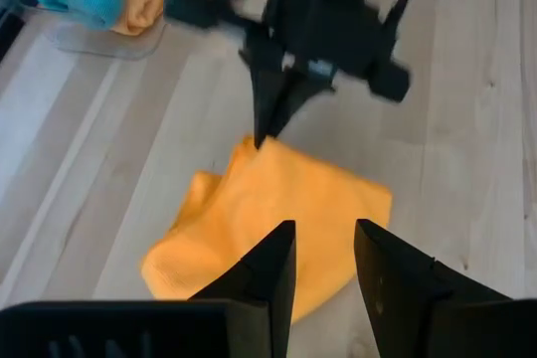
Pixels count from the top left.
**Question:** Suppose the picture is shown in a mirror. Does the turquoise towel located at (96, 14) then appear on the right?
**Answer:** yes

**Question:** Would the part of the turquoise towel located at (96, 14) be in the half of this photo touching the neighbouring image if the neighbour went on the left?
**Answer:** yes

